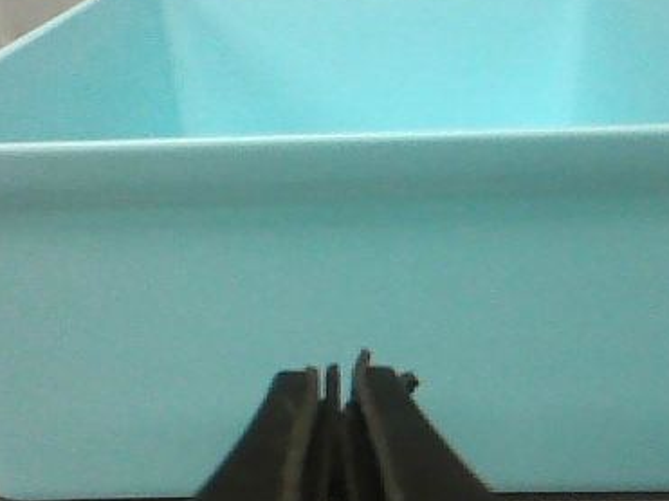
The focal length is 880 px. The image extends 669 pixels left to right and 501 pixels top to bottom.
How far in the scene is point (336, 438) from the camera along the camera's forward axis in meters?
0.118

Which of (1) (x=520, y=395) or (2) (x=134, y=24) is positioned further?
(2) (x=134, y=24)

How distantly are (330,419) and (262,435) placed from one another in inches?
0.76

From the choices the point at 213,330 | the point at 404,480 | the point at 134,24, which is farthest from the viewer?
the point at 134,24

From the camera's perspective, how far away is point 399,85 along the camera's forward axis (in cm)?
48.6

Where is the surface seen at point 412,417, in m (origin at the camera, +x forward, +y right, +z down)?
(0.106, 0.009, 0.020)

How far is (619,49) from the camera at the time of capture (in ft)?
1.308

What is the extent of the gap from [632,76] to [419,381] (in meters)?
0.230

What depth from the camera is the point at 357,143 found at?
180 mm

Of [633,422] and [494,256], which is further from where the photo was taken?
[633,422]

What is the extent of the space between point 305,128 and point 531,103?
12.6 centimetres

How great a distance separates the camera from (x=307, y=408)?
0.358 ft

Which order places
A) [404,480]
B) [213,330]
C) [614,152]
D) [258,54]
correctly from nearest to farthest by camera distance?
1. [404,480]
2. [614,152]
3. [213,330]
4. [258,54]

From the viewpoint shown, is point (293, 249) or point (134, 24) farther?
point (134, 24)

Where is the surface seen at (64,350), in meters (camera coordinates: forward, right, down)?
(0.207, -0.063, 0.023)

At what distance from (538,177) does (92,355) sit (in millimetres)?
109

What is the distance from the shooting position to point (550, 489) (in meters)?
0.225

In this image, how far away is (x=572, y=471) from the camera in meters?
0.221

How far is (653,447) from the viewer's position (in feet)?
0.711

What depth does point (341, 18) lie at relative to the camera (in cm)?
47.3

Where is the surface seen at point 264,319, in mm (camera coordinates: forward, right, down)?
(202, -16, 16)

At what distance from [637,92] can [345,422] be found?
0.972ft

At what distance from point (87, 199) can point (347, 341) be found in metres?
0.066
